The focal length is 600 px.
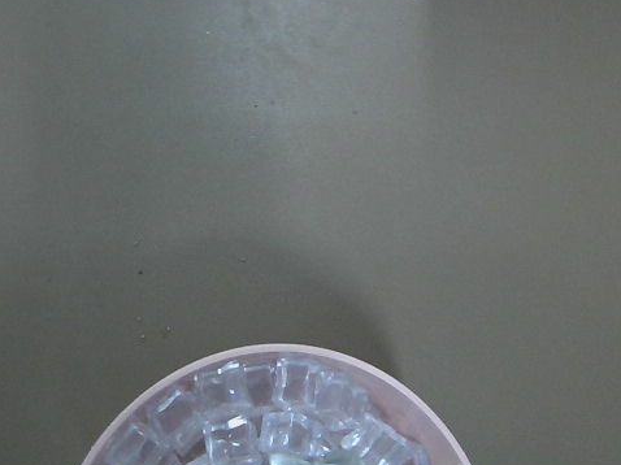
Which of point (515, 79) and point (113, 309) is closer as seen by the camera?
point (113, 309)

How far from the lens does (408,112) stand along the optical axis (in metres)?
0.404

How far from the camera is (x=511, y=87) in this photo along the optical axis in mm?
417

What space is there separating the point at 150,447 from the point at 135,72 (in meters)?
0.229

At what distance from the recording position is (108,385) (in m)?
0.356

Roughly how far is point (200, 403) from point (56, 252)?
0.140 metres

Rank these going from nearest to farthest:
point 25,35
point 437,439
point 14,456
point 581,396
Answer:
point 437,439
point 14,456
point 25,35
point 581,396

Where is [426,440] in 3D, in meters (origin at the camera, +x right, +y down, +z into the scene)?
(0.056, 0.102, 0.302)

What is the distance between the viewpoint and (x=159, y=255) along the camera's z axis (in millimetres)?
369

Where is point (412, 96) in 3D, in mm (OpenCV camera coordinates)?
(68, -91, 406)

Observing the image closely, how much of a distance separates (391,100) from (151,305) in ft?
0.674

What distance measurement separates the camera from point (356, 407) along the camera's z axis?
1.017ft

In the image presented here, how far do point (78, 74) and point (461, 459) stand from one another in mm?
312

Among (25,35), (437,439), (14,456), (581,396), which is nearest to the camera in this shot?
(437,439)

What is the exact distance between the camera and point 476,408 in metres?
0.388

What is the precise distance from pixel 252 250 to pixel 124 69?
0.471 feet

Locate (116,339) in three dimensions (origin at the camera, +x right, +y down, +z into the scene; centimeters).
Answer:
(-11.7, 6.5, 35.9)

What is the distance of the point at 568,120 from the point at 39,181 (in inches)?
13.85

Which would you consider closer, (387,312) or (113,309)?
(113,309)

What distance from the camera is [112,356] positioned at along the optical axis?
14.08 inches

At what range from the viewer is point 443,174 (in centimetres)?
40.2

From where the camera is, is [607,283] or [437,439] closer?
[437,439]

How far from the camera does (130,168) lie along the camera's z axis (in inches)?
14.63
